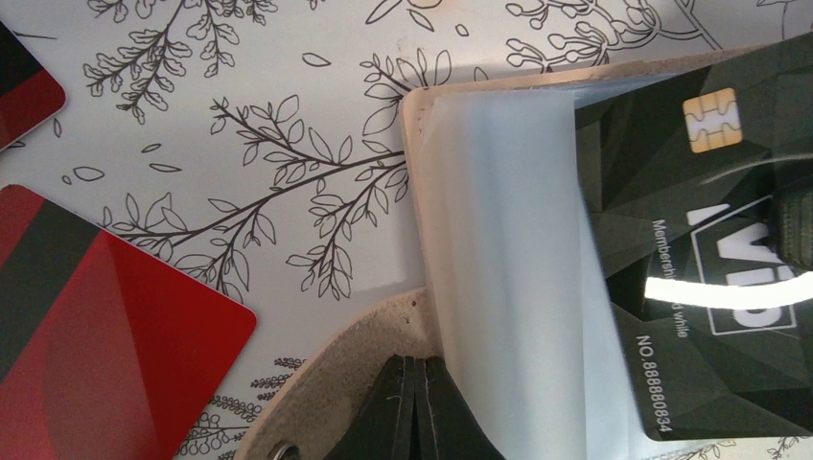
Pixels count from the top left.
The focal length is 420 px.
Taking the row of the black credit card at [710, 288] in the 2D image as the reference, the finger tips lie below it.
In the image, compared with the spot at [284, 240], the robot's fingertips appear lower.
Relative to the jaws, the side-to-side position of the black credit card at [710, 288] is 0.06 meters right.
